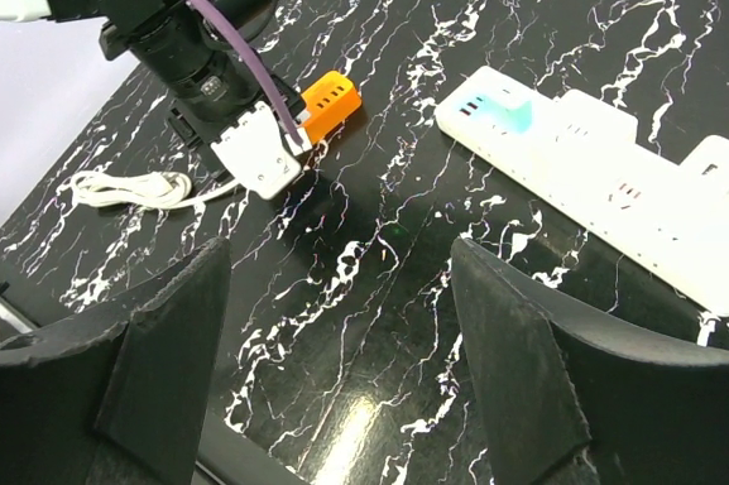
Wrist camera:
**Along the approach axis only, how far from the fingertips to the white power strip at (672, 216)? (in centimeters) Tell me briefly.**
Close to 13.4 centimetres.

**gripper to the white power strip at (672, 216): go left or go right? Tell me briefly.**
The white power strip at (672, 216)? right.

